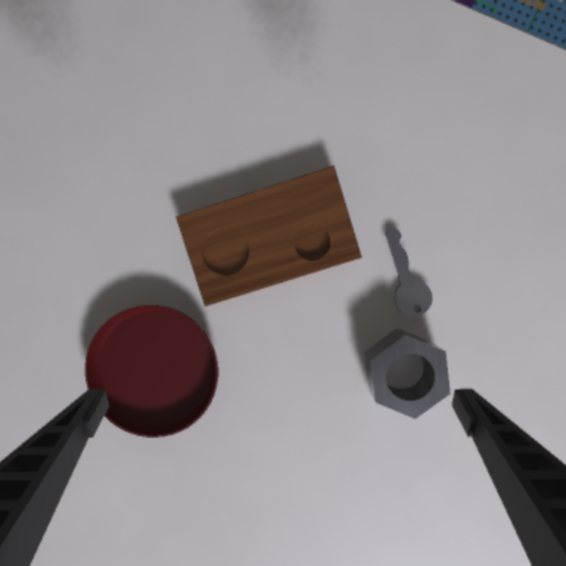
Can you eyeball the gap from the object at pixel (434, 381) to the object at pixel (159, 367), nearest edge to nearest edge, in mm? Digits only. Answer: 80
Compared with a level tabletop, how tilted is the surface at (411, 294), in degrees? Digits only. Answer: 0
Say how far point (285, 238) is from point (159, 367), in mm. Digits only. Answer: 101
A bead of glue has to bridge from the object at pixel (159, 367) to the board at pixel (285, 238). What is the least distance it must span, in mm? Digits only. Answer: 10
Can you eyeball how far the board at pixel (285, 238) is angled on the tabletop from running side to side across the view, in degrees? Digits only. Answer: 17
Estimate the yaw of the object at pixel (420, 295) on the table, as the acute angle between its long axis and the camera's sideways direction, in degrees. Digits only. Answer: 80
